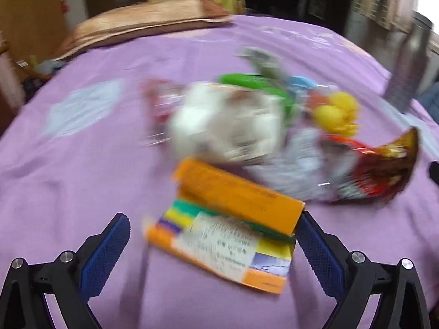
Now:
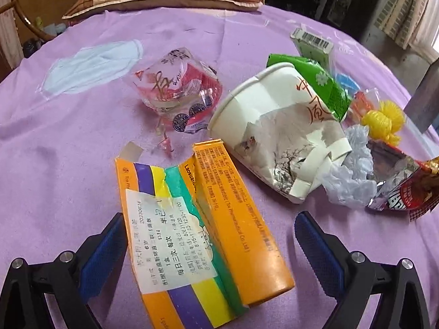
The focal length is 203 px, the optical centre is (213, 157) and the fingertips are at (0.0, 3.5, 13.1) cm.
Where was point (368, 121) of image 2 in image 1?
[319, 117]
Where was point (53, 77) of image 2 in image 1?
[52, 121]
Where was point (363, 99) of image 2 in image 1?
[317, 96]
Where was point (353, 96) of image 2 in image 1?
[307, 94]
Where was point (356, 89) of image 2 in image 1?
[311, 87]
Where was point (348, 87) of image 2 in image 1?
[302, 87]
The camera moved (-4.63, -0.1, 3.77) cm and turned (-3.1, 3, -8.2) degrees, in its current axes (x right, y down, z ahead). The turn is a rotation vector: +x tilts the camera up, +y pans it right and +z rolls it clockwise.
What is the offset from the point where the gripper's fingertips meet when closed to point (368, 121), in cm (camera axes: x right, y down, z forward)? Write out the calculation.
In image 1: (319, 117)
Lens distortion: too large to triangulate
Depth by eye ≈ 15.3 cm
Right of the camera ≈ 15.1 cm
Down from the camera ≈ -3.6 cm
From the fingertips = (right, down, depth) − fingertips = (15.1, -3.6, 15.3) − (0.0, 3.5, 13.1) = (15.1, -7.1, 2.2) cm
Between the fingers? no
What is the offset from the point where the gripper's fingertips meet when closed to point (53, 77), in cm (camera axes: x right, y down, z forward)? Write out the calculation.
In image 1: (52, 121)
Lens distortion: too large to triangulate
Depth by eye ≈ 19.2 cm
Right of the camera ≈ -21.4 cm
Down from the camera ≈ -10.8 cm
From the fingertips = (right, down, depth) − fingertips = (-21.4, -10.8, 19.2) − (0.0, 3.5, 13.1) = (-21.4, -14.3, 6.1) cm
Between the fingers? no
